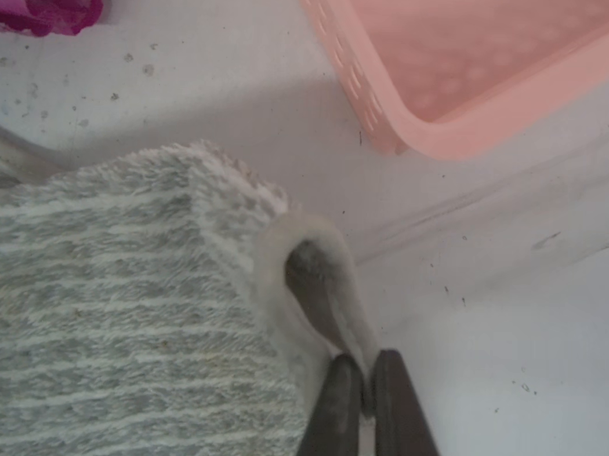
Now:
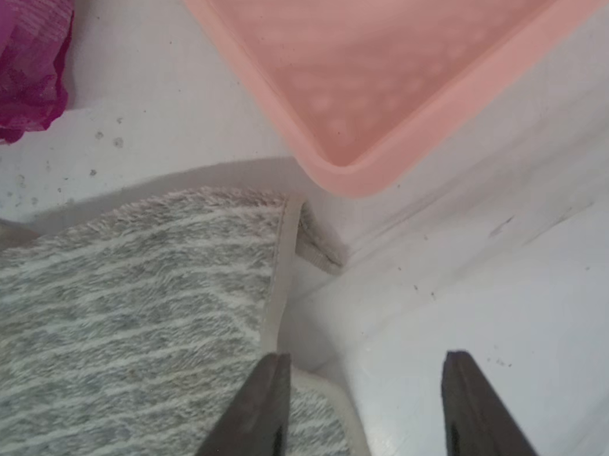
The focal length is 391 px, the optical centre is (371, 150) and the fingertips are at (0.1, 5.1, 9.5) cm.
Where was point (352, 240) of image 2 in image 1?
[386, 224]
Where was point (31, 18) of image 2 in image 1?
out of view
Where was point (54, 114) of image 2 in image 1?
[85, 22]
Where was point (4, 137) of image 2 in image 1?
[30, 28]
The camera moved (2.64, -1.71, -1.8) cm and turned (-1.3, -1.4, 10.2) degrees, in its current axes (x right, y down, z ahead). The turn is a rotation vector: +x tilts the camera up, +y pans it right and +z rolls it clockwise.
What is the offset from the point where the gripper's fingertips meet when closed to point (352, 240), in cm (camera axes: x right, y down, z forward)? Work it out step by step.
Match in image 1: (386, 224)
Lens distortion: small
Without the rotation = (386, 224) rotated by (1.3, 1.4, -10.2) degrees = (408, 210)
Disparity in x = 408 − 352 = 56 px
Pixels from centre = 408 − 371 = 37 px
Depth = (focal length × move right − pixels from centre × move ahead) / disparity = (391 × 2.64 − 37 × (-1.8)) / 56 = (1032.24 − (-66.6)) / 56 = 1098.84 / 56 = 19.6 cm
Right of the camera ≈ -0.9 cm
Down from the camera ≈ 4.2 cm
Offset = (right, down, depth) − fingertips = (-0.9, 4.2, 19.6) − (0.1, 5.1, 9.5) = (-1.0, -0.9, 10.1) cm
Between the fingers? no
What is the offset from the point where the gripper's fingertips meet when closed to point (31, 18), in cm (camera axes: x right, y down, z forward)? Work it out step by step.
Match in image 1: out of view, so can't triangulate
Estimated depth ≈ 17.1 cm
Right of the camera ≈ -14.9 cm
Down from the camera ≈ -5.4 cm
Offset = (right, down, depth) − fingertips = (-14.9, -5.4, 17.1) − (0.1, 5.1, 9.5) = (-15.0, -10.5, 7.6) cm
Between the fingers? no
